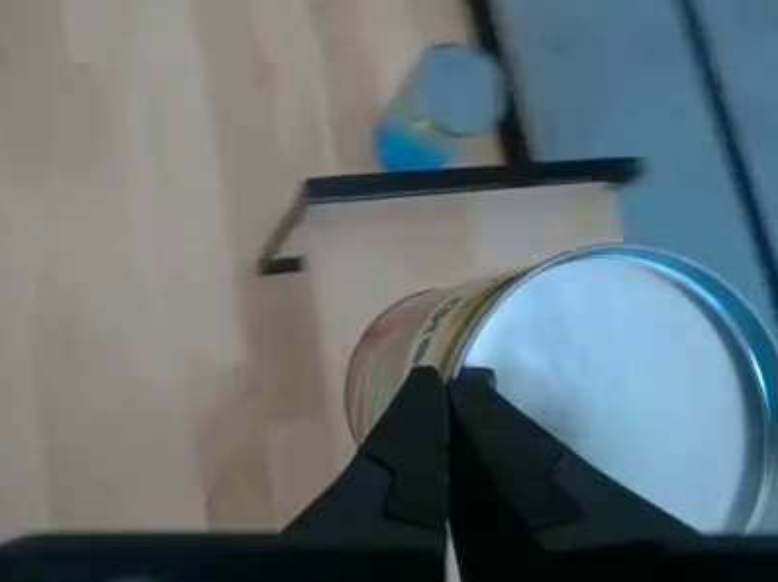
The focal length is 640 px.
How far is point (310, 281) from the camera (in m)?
0.328
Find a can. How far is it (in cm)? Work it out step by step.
Position in the image: (447, 102)
Opposite edges: (400, 86), (473, 136)
Size in pixels = √((473 - 400)² + (136 - 86)²) = 88 px
Real size ≈ 6.2 cm
Depth = focal length · real size / size in pixels = 640 · 6.2 / 88 = 45.1 cm
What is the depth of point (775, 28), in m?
1.895
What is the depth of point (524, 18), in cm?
164.5
